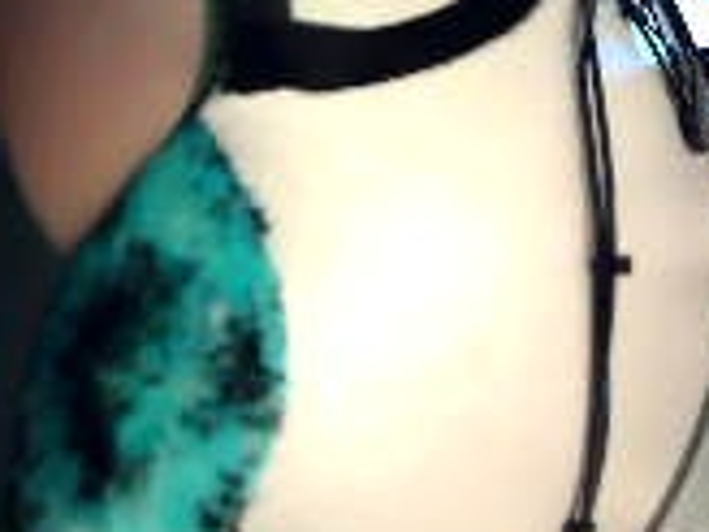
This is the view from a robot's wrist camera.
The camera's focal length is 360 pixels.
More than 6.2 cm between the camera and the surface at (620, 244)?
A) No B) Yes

B

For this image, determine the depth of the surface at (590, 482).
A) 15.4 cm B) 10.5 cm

B

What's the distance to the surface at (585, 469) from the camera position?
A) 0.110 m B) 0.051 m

A

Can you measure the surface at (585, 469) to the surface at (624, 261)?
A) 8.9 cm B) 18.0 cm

A

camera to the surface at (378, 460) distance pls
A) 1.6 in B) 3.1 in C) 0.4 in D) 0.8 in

B

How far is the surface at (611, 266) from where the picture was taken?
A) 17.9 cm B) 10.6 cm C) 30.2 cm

B

